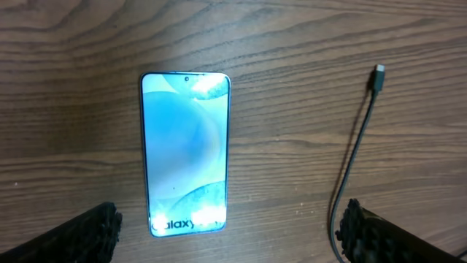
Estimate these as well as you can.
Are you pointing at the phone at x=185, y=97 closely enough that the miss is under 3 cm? Nope
